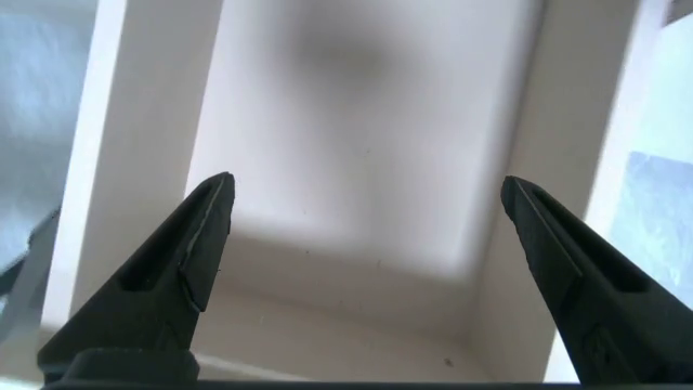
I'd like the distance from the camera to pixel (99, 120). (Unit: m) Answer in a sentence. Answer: The camera is 0.228 m from pixel (99, 120).
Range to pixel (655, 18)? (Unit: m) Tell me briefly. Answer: About 0.215 m.
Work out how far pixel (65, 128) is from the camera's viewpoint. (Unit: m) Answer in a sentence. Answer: That's 0.708 m.
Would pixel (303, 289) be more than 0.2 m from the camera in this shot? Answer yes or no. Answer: yes
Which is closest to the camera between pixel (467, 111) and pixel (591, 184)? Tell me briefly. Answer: Pixel (591, 184), by the look of it.
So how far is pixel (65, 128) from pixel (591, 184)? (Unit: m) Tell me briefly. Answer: Around 0.876 m.
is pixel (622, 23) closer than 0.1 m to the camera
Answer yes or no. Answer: no
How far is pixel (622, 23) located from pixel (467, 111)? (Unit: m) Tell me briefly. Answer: Around 0.147 m, point to point.
